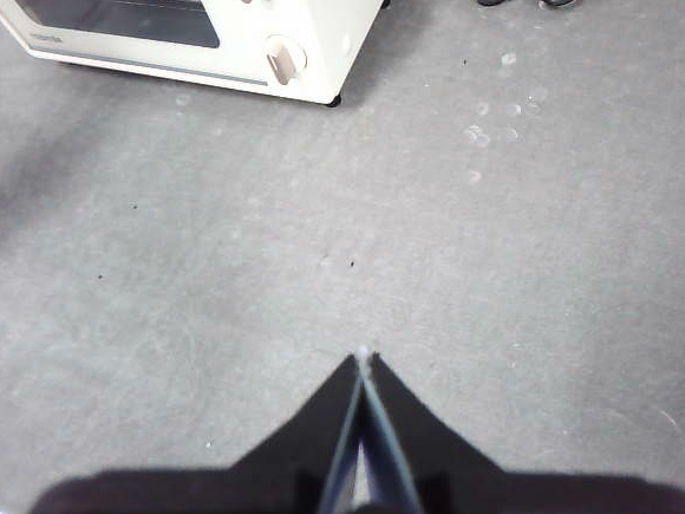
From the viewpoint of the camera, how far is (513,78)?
0.499 m

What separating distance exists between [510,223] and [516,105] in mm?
127

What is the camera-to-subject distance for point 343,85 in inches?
21.03

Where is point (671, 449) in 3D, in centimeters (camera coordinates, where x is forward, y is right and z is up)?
(32.4, 20.5, -12.0)

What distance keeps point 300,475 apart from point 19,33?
25.60 inches

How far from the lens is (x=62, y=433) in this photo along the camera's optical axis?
406mm

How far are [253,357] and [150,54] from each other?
0.316 metres

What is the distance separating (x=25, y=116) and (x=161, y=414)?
1.284ft

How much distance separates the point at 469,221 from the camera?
431mm

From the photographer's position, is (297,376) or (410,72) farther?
(410,72)

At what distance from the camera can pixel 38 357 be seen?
44.2 centimetres

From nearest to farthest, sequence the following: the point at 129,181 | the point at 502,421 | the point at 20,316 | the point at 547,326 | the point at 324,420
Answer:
the point at 324,420 → the point at 502,421 → the point at 547,326 → the point at 20,316 → the point at 129,181

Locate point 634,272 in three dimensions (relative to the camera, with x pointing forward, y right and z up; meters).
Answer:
(0.384, 0.215, -0.011)

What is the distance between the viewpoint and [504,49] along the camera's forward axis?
51.9 centimetres

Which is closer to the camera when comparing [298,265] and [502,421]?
[502,421]

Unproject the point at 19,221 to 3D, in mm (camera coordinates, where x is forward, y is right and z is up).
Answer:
(520, -305, 33)

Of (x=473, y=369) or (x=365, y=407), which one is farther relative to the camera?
(x=473, y=369)

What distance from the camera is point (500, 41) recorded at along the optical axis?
1.722 feet

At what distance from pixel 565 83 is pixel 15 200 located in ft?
1.752

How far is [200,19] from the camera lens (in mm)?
453

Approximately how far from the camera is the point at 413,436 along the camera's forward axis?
88 millimetres

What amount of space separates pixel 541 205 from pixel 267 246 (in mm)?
229

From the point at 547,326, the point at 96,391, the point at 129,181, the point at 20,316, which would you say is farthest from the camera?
the point at 129,181
